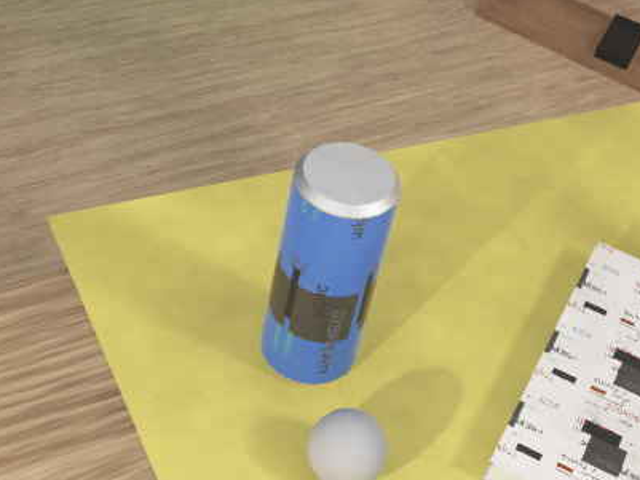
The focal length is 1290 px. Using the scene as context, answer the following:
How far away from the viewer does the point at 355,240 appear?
619 mm

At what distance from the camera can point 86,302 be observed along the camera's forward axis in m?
0.72

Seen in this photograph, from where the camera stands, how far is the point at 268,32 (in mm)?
1952

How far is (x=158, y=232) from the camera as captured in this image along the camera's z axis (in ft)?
2.51

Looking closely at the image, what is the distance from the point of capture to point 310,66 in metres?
1.91

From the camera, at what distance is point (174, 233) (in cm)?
76.5

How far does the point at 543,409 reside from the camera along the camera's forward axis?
2.266 feet

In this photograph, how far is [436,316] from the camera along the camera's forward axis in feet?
2.46
